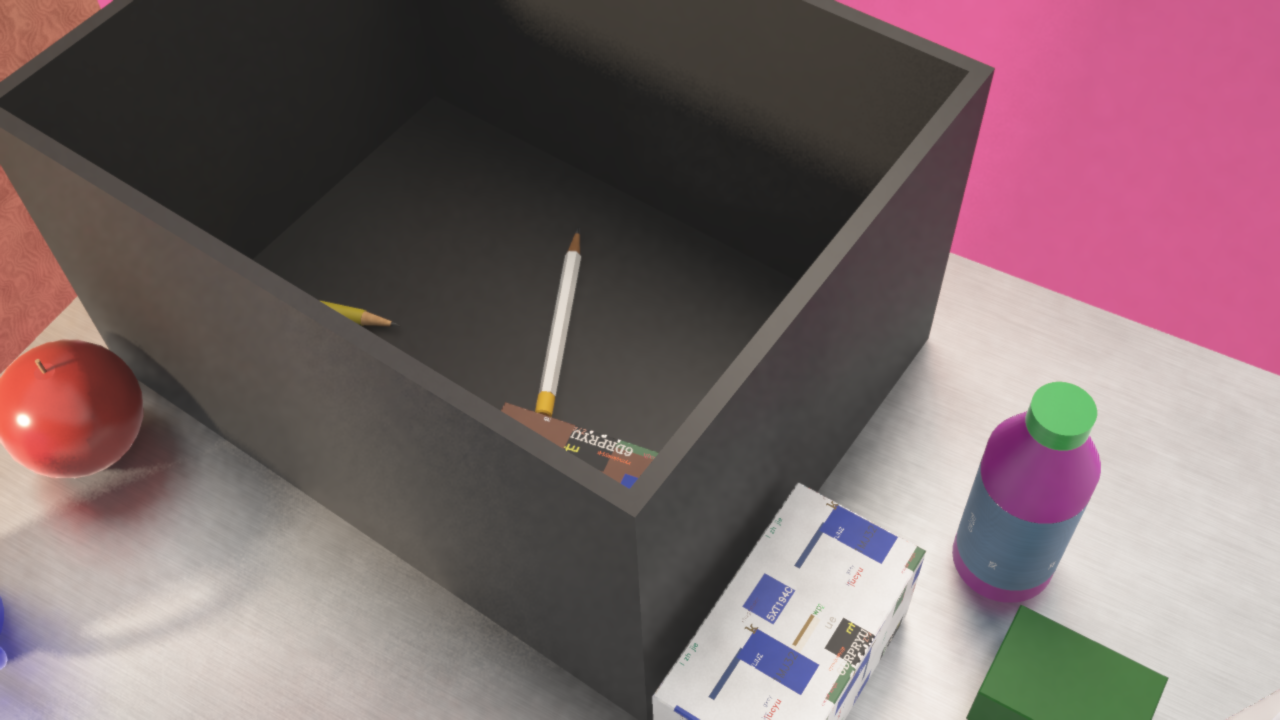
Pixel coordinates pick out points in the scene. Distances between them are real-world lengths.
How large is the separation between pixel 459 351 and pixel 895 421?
10.53 inches

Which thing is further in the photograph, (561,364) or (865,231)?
(561,364)

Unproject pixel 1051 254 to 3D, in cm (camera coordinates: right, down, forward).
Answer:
(50.3, -12.9, 165.8)

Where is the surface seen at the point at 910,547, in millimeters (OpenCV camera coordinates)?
(133, 92, 669)

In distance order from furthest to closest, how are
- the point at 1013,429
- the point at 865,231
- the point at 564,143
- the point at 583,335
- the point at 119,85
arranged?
the point at 564,143, the point at 583,335, the point at 119,85, the point at 1013,429, the point at 865,231

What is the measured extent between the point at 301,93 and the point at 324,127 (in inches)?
1.50

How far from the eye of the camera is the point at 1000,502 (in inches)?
26.12

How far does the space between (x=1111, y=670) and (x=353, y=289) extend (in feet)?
1.643

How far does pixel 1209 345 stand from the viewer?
1.573m

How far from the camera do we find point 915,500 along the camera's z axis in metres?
0.770

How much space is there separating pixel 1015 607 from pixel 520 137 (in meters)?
0.455

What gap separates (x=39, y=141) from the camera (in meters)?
0.645

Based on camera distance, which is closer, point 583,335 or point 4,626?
point 4,626

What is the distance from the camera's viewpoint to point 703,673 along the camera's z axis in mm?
634

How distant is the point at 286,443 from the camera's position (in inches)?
28.89

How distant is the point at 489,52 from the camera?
889mm

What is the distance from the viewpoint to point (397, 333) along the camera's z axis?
2.772ft
